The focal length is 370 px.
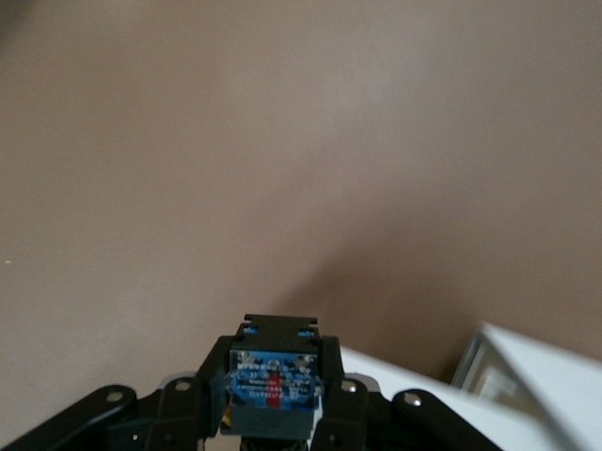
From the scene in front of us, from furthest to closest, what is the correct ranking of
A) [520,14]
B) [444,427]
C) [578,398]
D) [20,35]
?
[20,35], [520,14], [578,398], [444,427]

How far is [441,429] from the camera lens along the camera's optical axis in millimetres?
96

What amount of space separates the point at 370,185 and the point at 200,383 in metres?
0.285

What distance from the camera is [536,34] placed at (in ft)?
1.074

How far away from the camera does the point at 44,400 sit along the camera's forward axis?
46.7 cm

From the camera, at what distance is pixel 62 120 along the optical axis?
0.401 m

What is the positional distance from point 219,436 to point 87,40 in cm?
47.5

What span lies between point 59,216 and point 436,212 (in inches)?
16.61

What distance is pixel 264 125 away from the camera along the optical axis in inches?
14.67

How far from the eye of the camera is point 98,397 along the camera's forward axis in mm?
108

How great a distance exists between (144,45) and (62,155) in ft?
0.510

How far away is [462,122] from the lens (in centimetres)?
34.8

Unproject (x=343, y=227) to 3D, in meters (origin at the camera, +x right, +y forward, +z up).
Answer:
(0.042, 0.379, -0.001)

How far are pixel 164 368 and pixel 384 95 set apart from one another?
39.6cm

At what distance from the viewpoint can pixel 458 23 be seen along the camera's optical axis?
33.4cm

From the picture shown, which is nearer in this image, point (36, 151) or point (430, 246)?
point (430, 246)

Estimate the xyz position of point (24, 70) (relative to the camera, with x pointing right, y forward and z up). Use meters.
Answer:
(-0.307, 0.397, 0.172)

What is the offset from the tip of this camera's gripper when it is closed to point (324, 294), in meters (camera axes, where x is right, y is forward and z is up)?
(0.033, 0.230, -0.013)

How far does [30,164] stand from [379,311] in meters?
0.428

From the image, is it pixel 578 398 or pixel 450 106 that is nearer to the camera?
pixel 578 398

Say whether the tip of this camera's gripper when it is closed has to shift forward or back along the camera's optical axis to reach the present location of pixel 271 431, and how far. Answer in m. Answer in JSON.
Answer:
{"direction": "back", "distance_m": 0.025}

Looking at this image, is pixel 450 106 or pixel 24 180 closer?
pixel 450 106

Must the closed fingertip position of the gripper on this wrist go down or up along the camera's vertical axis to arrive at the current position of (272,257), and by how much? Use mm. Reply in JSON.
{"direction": "up", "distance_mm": 26}

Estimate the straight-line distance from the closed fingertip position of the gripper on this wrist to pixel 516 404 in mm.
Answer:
223

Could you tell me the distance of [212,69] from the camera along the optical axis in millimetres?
371

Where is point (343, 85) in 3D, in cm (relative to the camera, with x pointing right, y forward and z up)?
(4.0, 35.6, 13.9)

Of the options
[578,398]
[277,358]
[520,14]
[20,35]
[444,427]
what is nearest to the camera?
[444,427]
